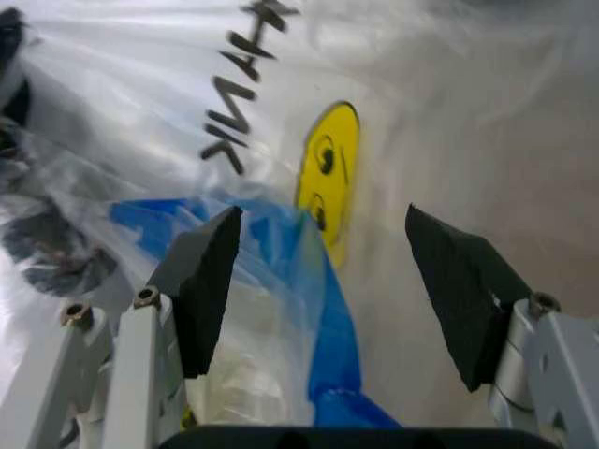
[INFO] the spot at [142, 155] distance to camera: 22.2cm
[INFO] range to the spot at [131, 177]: 22.4cm
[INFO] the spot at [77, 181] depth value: 20.9cm
